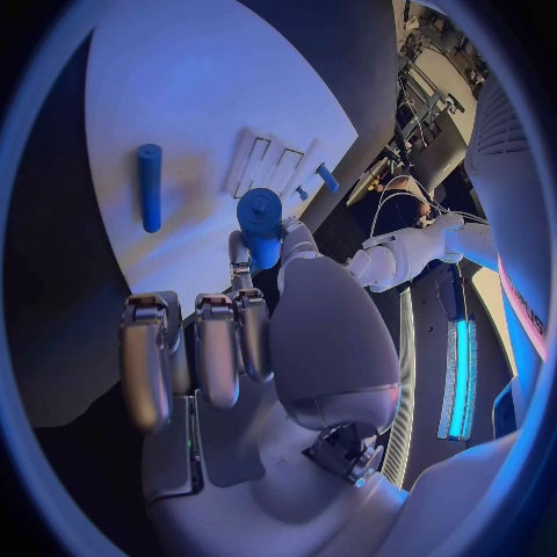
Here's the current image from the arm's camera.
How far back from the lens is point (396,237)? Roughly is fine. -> 311 mm
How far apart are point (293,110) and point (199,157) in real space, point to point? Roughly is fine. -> 93 mm
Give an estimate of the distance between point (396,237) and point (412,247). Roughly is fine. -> 52 mm
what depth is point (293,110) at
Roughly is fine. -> 114 mm
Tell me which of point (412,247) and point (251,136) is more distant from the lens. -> point (412,247)
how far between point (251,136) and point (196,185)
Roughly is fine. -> 55 mm
